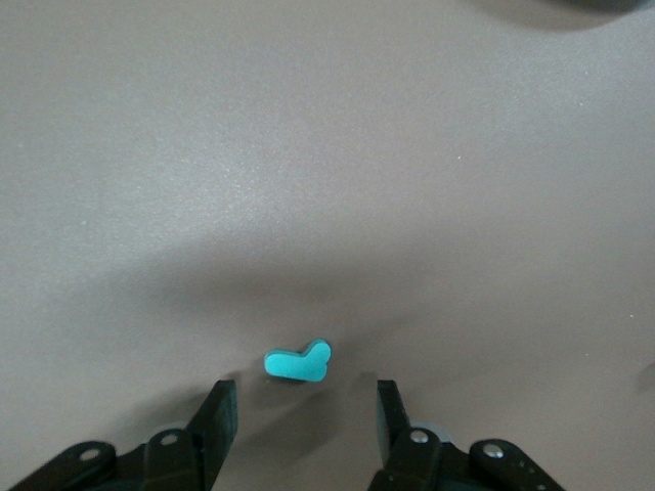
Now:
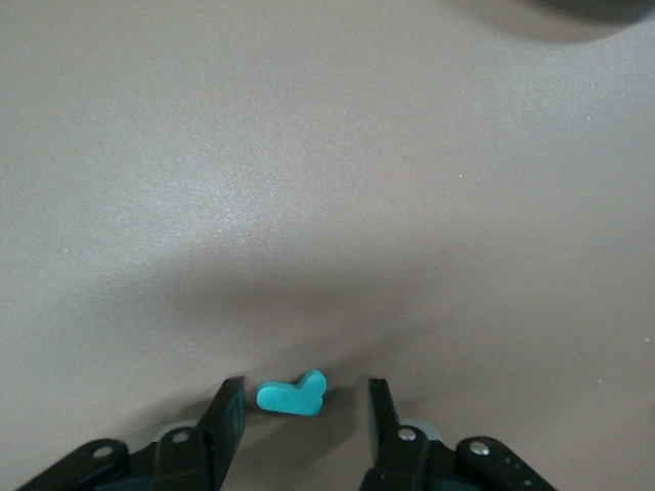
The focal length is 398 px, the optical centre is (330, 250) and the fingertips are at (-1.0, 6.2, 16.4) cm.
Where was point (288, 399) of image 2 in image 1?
[294, 365]
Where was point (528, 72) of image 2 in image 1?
[525, 58]
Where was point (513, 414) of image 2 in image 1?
[510, 391]
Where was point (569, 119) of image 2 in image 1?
[563, 104]
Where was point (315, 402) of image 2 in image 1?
[320, 369]
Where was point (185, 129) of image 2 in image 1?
[197, 108]
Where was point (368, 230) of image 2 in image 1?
[371, 208]
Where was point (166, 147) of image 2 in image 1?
[177, 127]
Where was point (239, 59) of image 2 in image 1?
[249, 42]
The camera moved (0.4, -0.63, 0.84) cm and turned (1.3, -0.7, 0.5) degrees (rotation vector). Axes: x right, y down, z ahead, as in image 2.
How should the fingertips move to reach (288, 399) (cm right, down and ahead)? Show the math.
Match in image 1: (294, 365)
Lens distortion: small
Corrected for the turn = (294, 365) rotated by (-1.3, 0.7, -0.5) degrees = (300, 375)
Shift in y = 375 - 399 = -24 px
Pixels from centre = 375 - 250 = 125 px
Depth = (focal length × move down - pixels from centre × move ahead) / shift = (398 × (-0.63) - 125 × 0.84) / (-24) = (-250.74 - 105) / (-24) = -355.74 / (-24) = 14.8 cm
Right of the camera = (x - centre x) × depth / focal length = (288 - 330) × 14.8 / 398 = -1.6 cm
Down from the camera = (y - centre y) × depth / focal length = (399 - 250) × 14.8 / 398 = 5.5 cm
Offset = (right, down, depth) - fingertips = (-1.6, 5.5, 14.8) - (-1.0, 6.2, 16.4) = (-0.6, -0.7, -1.6) cm
Between the fingers? yes
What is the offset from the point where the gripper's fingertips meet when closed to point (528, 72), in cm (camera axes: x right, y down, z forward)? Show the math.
Match in image 1: (525, 58)
Lens distortion: small
Corrected for the turn = (525, 58) rotated by (-1.3, 0.7, -0.5) degrees = (527, 66)
Shift in y = 66 - 72 = -6 px, too small to triangulate
Estimated depth ≈ 17.9 cm
Right of the camera = (x - centre x) × depth / focal length = (528 - 330) × 17.9 / 398 = 8.9 cm
Down from the camera = (y - centre y) × depth / focal length = (72 - 250) × 17.9 / 398 = -8.0 cm
Offset = (right, down, depth) - fingertips = (8.9, -8.0, 17.9) - (-1.0, 6.2, 16.4) = (9.9, -14.2, 1.5) cm
Between the fingers? no
